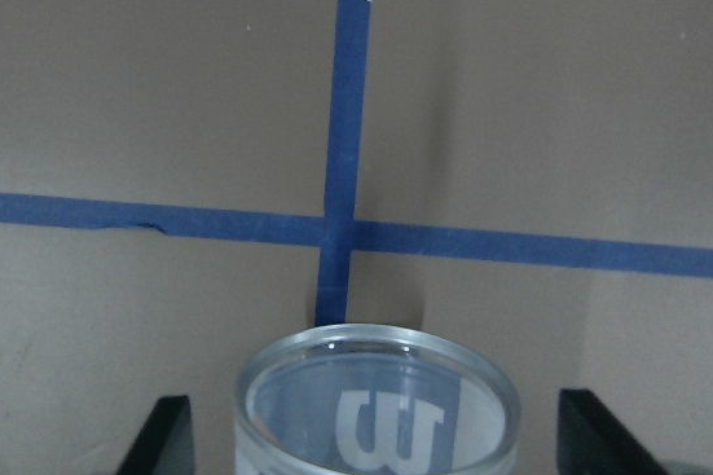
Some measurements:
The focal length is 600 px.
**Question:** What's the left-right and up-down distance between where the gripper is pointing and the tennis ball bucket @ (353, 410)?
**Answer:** Left 3 mm, down 21 mm.

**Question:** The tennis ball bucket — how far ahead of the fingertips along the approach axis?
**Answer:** Approx. 40 mm.

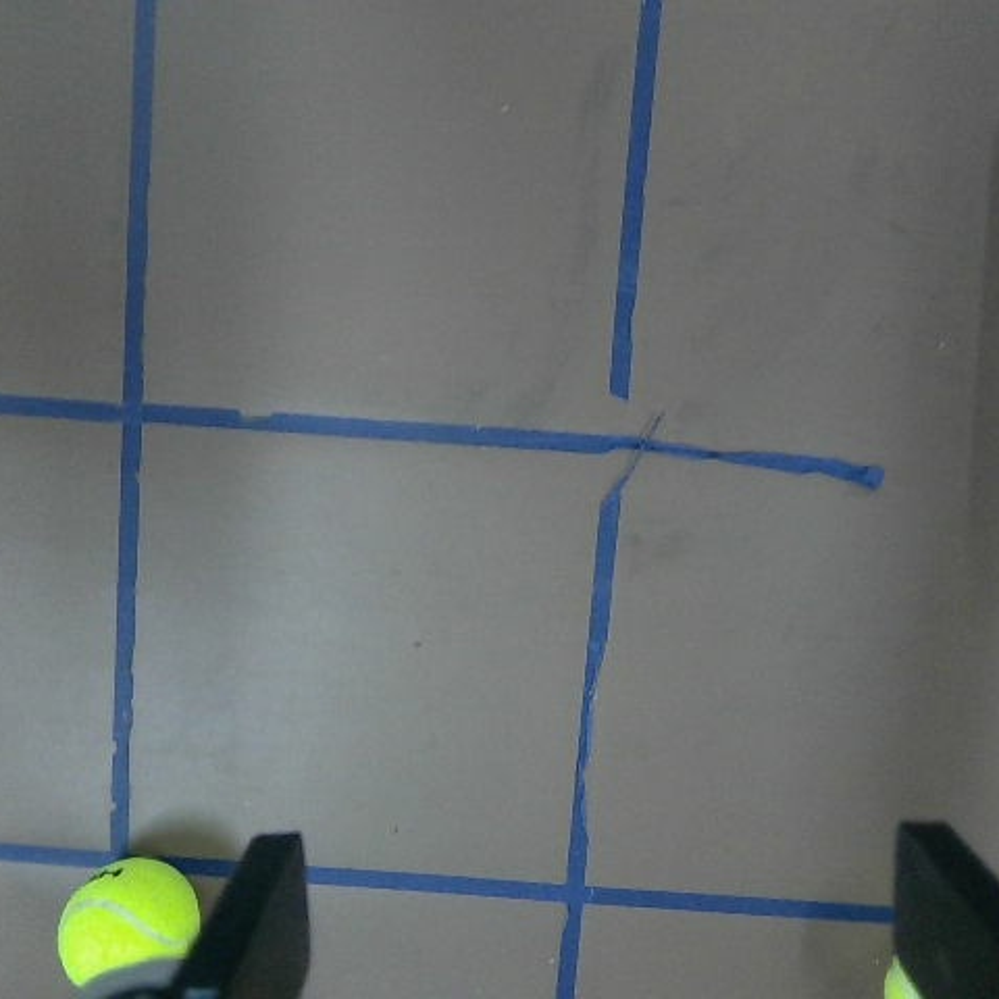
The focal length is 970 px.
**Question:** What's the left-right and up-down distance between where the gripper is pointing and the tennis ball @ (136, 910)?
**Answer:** Left 200 mm, down 169 mm.

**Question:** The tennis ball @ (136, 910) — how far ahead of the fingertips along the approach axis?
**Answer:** Approx. 285 mm.

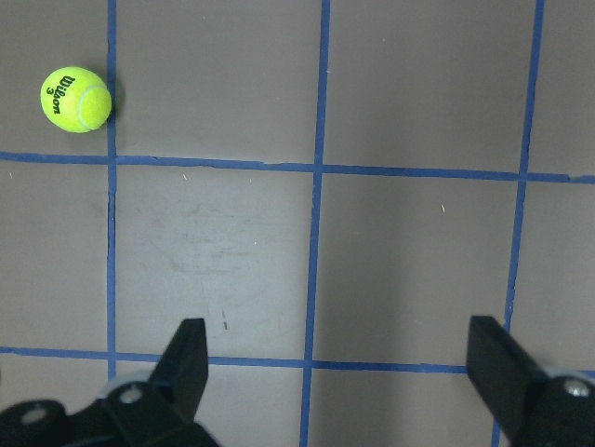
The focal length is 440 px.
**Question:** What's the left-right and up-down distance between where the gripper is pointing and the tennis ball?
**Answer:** Left 251 mm, up 104 mm.

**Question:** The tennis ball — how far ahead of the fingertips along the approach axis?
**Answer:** Approx. 302 mm.

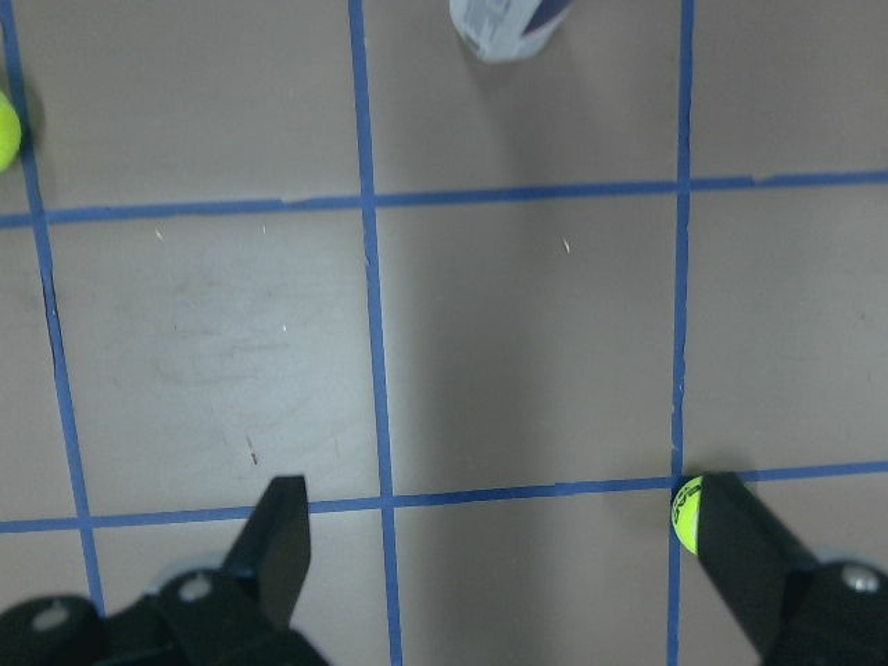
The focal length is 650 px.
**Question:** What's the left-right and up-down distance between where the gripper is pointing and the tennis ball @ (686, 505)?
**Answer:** Right 161 mm, down 166 mm.

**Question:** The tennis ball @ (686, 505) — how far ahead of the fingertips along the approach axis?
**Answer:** Approx. 321 mm.

